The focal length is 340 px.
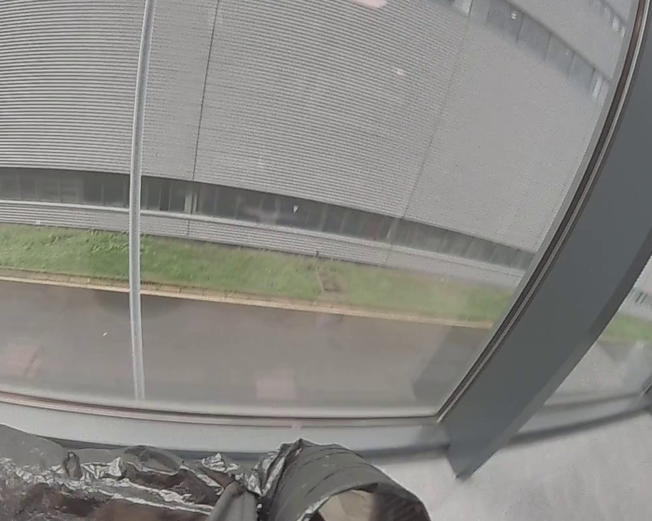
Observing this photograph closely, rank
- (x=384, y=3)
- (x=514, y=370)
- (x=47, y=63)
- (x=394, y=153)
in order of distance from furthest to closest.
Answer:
1. (x=514, y=370)
2. (x=394, y=153)
3. (x=384, y=3)
4. (x=47, y=63)

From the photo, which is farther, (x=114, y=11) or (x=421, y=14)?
(x=421, y=14)

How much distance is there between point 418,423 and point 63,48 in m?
0.991

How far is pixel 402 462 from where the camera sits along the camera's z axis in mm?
722

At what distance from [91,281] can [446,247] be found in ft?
1.954

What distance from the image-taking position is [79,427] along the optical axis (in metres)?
0.492

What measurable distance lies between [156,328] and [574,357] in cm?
76.6

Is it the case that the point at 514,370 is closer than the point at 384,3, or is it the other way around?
the point at 384,3

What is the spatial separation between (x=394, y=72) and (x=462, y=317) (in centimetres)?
48.7

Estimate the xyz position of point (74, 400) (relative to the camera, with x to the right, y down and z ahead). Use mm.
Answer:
(-491, 269, 519)

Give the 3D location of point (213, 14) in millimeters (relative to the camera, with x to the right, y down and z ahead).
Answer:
(-124, -308, 360)

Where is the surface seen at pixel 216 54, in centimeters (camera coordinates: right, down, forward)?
(-12.5, -25.9, 37.8)

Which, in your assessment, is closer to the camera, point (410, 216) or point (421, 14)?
point (421, 14)

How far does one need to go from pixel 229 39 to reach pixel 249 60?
36 mm

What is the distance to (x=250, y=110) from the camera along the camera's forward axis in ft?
1.374

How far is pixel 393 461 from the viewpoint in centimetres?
71.2

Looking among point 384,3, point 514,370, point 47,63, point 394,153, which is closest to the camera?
point 47,63

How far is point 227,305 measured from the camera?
540mm

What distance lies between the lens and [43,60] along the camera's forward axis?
30.5 cm

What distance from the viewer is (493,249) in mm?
638

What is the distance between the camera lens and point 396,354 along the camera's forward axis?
699 millimetres

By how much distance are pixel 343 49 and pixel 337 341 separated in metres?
0.482

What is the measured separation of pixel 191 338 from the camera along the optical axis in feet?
1.792
